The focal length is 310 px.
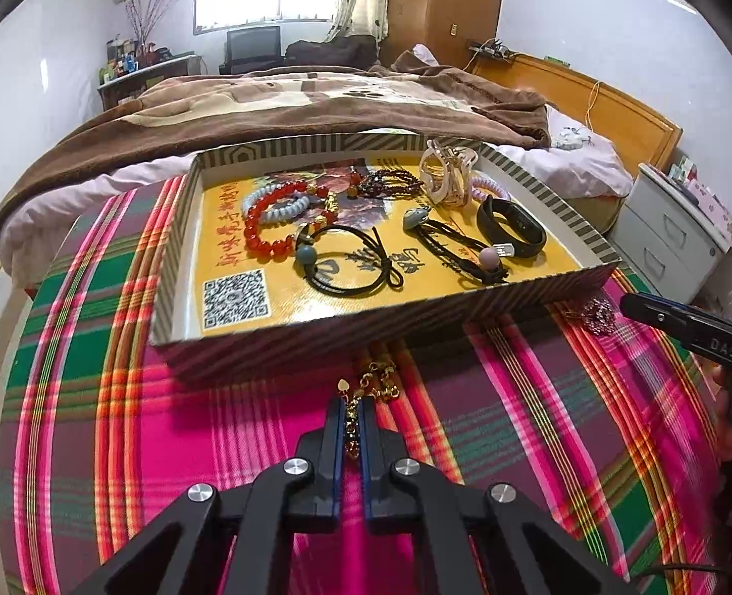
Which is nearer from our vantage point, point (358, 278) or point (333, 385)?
point (333, 385)

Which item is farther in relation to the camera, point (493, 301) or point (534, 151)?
point (534, 151)

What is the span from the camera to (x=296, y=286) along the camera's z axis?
17.5cm

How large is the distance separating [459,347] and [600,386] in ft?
0.34

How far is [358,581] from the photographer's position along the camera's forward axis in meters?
0.08

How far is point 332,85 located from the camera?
1014 millimetres

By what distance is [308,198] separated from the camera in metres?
0.23

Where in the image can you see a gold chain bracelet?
(376, 379)

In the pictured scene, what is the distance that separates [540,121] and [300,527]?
130.8cm

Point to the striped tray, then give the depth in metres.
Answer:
(306, 340), 0.129 metres

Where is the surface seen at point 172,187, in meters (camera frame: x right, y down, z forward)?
(-0.200, -0.121, 0.266)

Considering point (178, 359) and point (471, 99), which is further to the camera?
point (471, 99)

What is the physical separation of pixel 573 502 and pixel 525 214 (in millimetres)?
222

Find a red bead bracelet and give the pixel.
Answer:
(276,234)

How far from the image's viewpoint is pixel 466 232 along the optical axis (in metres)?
0.23

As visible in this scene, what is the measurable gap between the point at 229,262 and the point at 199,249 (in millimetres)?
33

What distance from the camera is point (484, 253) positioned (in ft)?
0.65

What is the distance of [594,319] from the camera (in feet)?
0.60

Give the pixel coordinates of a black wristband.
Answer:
(511, 226)

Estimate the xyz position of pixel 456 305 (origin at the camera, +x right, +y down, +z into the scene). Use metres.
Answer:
(0.044, 0.003, 0.146)

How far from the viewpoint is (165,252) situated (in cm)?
14.1
